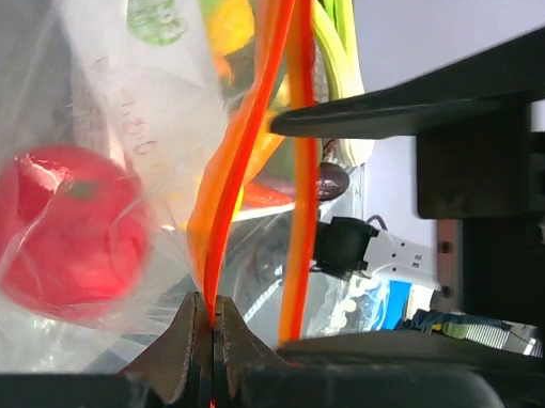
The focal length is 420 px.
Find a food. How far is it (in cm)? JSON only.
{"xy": [62, 224], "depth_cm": 33.6}
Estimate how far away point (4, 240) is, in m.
0.313
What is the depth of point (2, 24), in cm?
27.8
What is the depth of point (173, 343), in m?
0.095
